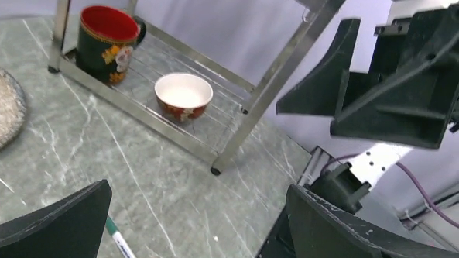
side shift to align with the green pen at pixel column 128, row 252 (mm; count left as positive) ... 111
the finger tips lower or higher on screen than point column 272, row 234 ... higher
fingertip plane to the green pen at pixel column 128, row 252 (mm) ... 80
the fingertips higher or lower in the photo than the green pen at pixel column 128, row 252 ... higher
